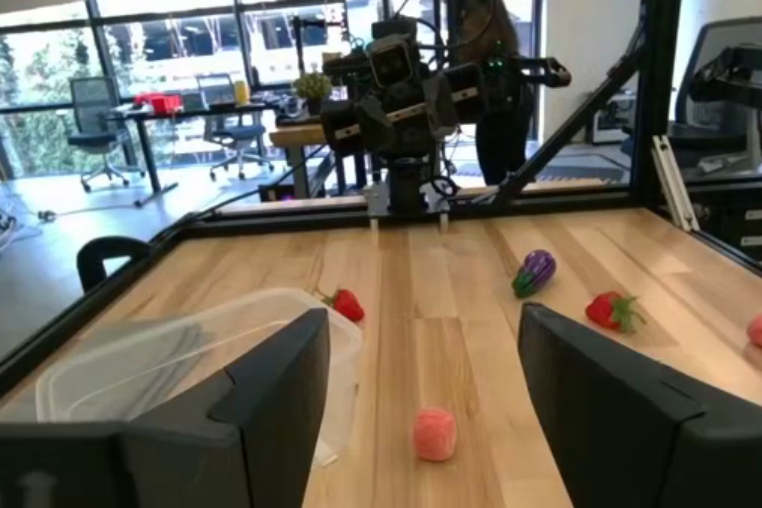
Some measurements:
**Work out how far the gripper fingertips are from the strawberry at x=609, y=311. Give it in meters.**
0.380

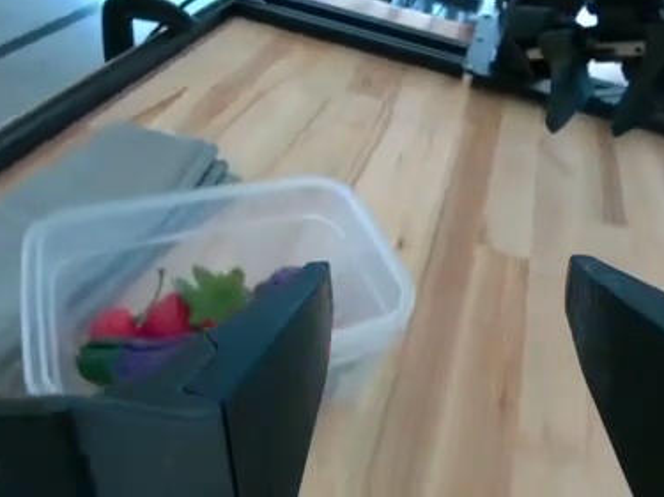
**Work out how far the gripper fingertips are from the small red fruit at x=114, y=322. Give it in meters.**
0.273

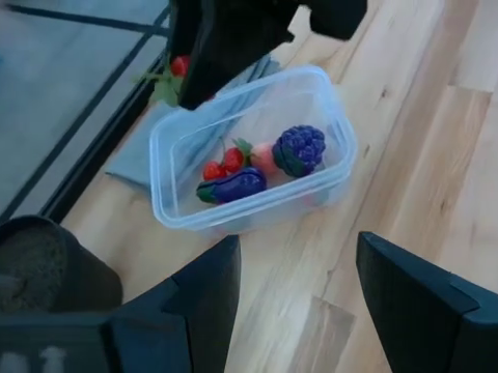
**Work out how far the gripper fingertips are from the small red fruit at x=213, y=171. Give it in meters.**
0.260

